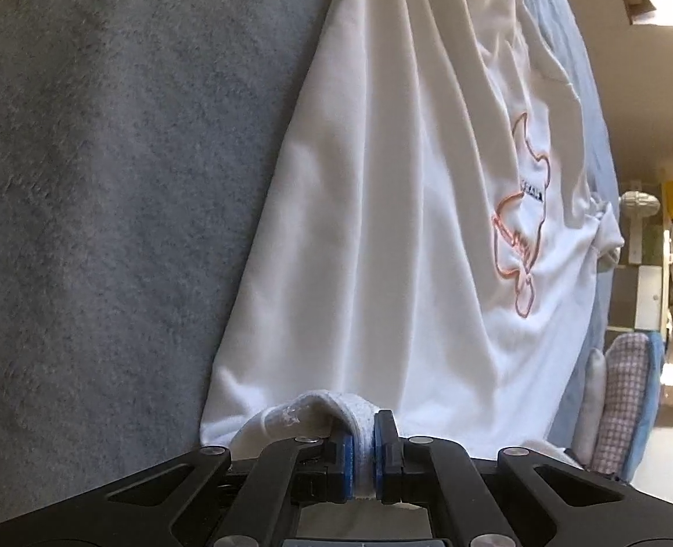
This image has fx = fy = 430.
Find the distance between the grey-blue blanket at x=72, y=167 and the camera. Round it. Answer: 4 inches
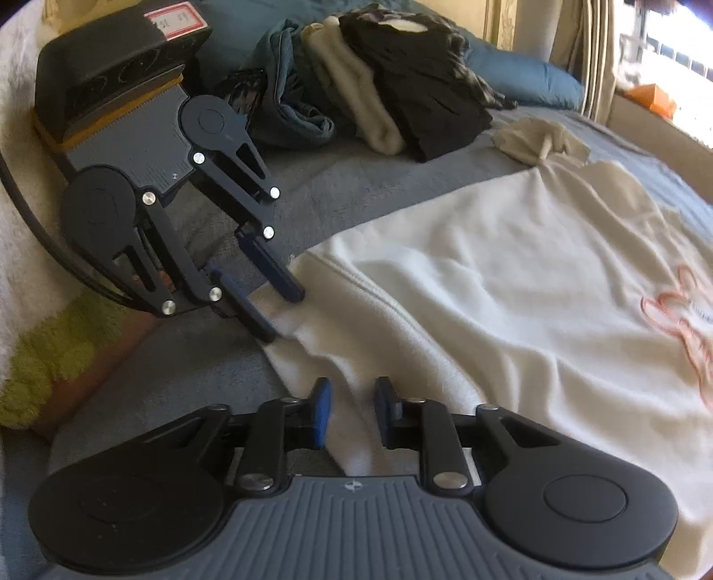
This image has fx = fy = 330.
Find the distance between the point at x=476, y=385 and the camera. Round it. Answer: 6 inches
